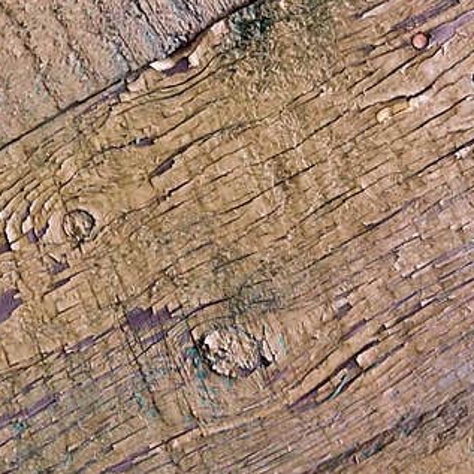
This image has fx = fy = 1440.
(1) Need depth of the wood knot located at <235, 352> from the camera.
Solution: 56.2 cm
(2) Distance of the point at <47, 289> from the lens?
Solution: 55.7 cm
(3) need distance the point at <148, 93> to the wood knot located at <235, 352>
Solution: 10.6 cm
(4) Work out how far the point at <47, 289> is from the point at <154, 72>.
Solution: 9.4 cm
